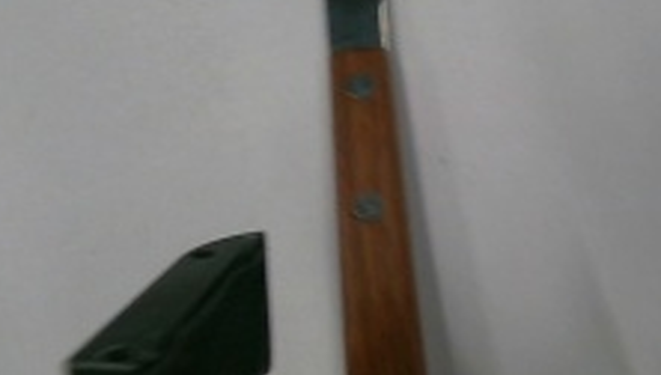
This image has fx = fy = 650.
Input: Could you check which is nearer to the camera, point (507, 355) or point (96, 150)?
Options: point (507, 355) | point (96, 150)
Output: point (507, 355)
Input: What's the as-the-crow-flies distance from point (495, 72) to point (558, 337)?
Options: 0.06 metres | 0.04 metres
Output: 0.06 metres
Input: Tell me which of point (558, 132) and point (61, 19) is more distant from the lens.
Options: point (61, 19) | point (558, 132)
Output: point (61, 19)
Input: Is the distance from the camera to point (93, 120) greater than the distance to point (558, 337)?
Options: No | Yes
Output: Yes
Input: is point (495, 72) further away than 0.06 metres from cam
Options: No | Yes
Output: Yes
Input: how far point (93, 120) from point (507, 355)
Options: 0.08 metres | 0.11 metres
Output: 0.11 metres
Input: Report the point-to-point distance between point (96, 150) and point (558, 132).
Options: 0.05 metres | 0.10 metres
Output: 0.10 metres
